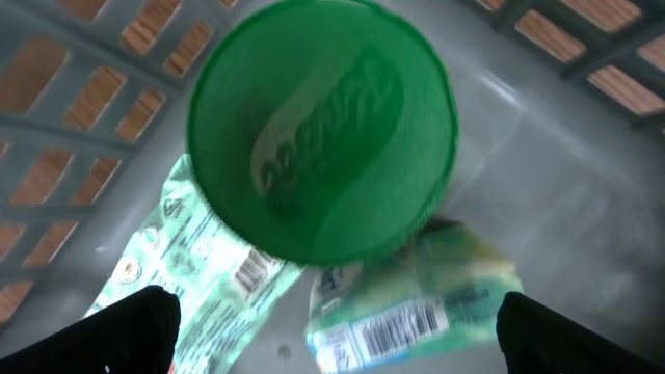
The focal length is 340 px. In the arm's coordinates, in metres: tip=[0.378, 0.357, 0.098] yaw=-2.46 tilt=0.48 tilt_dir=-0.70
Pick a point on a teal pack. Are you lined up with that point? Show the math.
Teal pack: pixel (407, 306)
Spot straight below the gripper: (338, 281)
Error right in the picture ≈ 0.025 m
Error up in the picture ≈ -0.006 m
Picture right, in the arm's axes = (cos(yaw), sin(yaw)) = (cos(-2.46), sin(-2.46)) = (-0.777, -0.630)
Picture up, in the arm's axes = (-sin(yaw), cos(yaw)) = (0.630, -0.777)
Move = error right × picture right + error up × picture up = 0.025 × (-0.777, -0.630) + (-0.006) × (0.630, -0.777) = (-0.023, -0.011) m
Target = tip + move = (0.378, 0.357) + (-0.023, -0.011) = (0.355, 0.346) m
Length of the move = √((-0.023)² + (-0.011)²) = 0.025 m
Lined up (within 0.02 m)? 0.025 ≥ 0.02, so no
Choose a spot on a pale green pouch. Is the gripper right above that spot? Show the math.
Pale green pouch: pixel (185, 255)
Spot straight below the gripper: (338, 281)
Error right in the picture ≈ -0.068 m
Error up in the picture ≈ 0.005 m
Picture right, in the arm's axes = (cos(yaw), sin(yaw)) = (cos(-2.46), sin(-2.46)) = (-0.777, -0.630)
Picture up, in the arm's axes = (-sin(yaw), cos(yaw)) = (0.630, -0.777)
Move = error right × picture right + error up × picture up = -0.068 × (-0.777, -0.630) + 0.005 × (0.630, -0.777) = (0.056, 0.039) m
Target = tip + move = (0.378, 0.357) + (0.056, 0.039) = (0.434, 0.396) m
Length of the move = √(0.056² + 0.039²) = 0.068 m
Lined up (within 0.02 m)? 0.068 ≥ 0.02, so no
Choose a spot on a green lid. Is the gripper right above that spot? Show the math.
Green lid: pixel (322, 130)
Spot straight below the gripper: (338, 281)
Error right in the picture ≈ -0.001 m
Error up in the picture ≈ 0.048 m
Picture right, in the arm's axes = (cos(yaw), sin(yaw)) = (cos(-2.46), sin(-2.46)) = (-0.777, -0.630)
Picture up, in the arm's axes = (-sin(yaw), cos(yaw)) = (0.630, -0.777)
Move = error right × picture right + error up × picture up = -0.001 × (-0.777, -0.630) + 0.048 × (0.630, -0.777) = (0.031, -0.037) m
Target = tip + move = (0.378, 0.357) + (0.031, -0.037) = (0.409, 0.320) m
Length of the move = √(0.031² + (-0.037)²) = 0.048 m
Lined up (within 0.02 m)? 0.048 ≥ 0.02, so no
